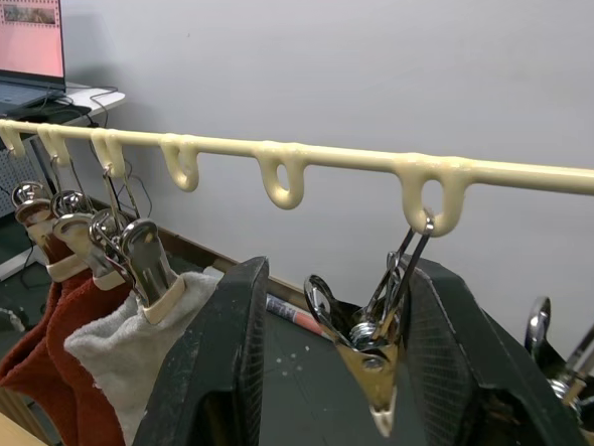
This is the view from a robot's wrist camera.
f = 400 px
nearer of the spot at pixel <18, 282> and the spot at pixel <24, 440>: The spot at pixel <24, 440>
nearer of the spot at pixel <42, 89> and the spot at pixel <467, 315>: The spot at pixel <467, 315>
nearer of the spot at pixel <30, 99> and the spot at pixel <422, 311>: The spot at pixel <422, 311>
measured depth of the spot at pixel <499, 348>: 6cm
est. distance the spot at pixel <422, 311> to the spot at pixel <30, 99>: 111cm
